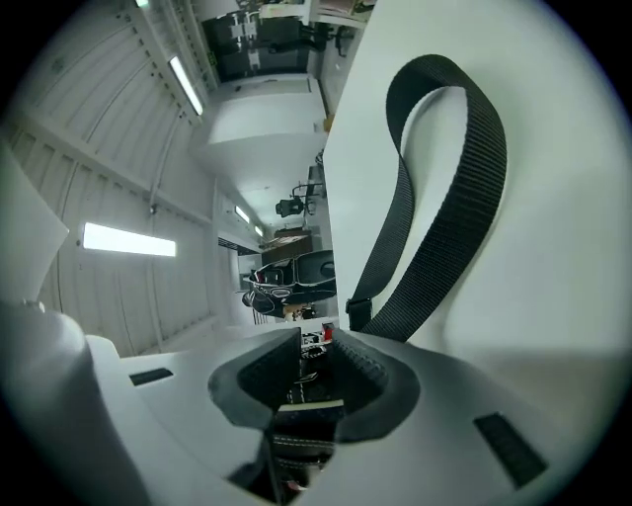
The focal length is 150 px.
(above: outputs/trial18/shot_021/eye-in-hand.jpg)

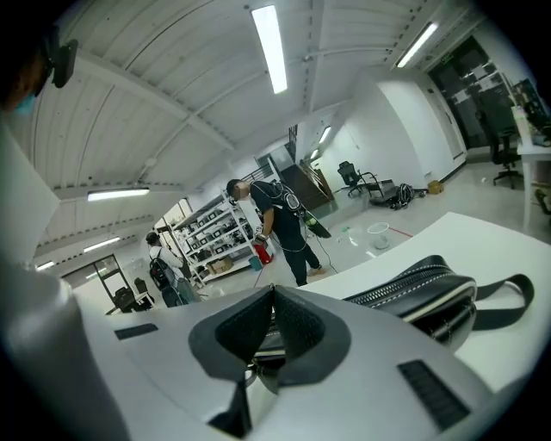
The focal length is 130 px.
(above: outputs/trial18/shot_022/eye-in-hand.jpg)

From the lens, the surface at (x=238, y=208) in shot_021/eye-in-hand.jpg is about 3.95 meters away.
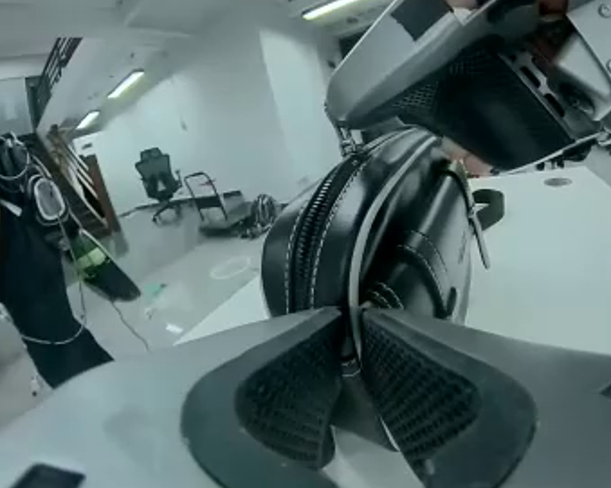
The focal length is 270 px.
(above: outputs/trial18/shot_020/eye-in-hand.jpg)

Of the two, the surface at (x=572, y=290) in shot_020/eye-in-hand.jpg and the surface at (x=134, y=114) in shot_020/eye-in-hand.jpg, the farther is the surface at (x=134, y=114) in shot_020/eye-in-hand.jpg.
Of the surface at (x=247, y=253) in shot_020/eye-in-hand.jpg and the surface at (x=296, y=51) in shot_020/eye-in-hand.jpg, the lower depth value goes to the surface at (x=247, y=253) in shot_020/eye-in-hand.jpg.
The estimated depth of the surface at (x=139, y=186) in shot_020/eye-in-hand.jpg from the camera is 5.02 meters.
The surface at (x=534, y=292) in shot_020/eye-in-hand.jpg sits 0.25 meters from the camera.
